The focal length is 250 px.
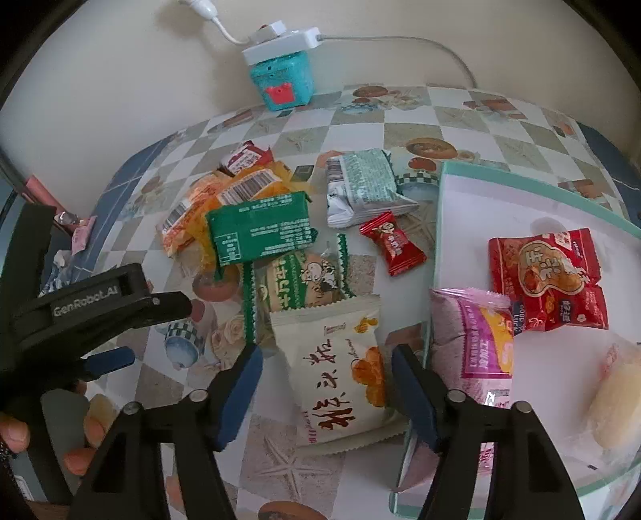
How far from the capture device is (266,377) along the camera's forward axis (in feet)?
0.496

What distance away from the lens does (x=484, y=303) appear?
3.93 inches

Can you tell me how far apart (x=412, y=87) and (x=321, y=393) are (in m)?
0.412

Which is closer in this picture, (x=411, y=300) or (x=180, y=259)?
(x=411, y=300)

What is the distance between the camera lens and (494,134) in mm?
200

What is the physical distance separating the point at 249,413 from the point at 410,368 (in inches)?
4.53

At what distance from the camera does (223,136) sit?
32.4 cm

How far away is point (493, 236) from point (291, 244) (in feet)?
0.489

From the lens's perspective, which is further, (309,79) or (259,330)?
(309,79)

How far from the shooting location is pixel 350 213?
6.94 inches

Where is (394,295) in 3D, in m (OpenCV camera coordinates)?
(0.046, 0.009, 0.155)

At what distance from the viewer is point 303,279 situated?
15.3 cm

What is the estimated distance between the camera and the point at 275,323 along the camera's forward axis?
141mm

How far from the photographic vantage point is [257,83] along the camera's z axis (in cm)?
26.8

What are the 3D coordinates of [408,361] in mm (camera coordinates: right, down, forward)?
(34, 32, 92)

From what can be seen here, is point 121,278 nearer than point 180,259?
Yes

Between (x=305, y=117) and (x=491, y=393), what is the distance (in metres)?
0.356

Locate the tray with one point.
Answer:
(434, 256)
